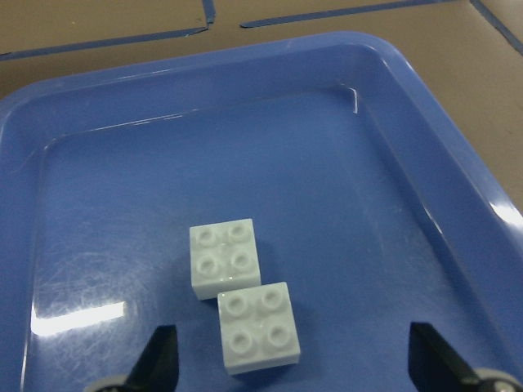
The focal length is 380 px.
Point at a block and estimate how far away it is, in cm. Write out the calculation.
Location: (257, 318)
Opposite edges: (250, 288), (264, 368)
Apparent size = sqrt((264 - 250)^2 + (368 - 288)^2) = 81 px
True size ≈ 3.4 cm
Depth = focal length * true size / apparent size = 380 * 3.4 / 81 = 16.0 cm
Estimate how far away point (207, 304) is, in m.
0.19
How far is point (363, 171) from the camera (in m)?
0.23
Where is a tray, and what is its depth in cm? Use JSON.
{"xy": [315, 136], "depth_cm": 25.1}
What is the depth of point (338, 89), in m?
0.28
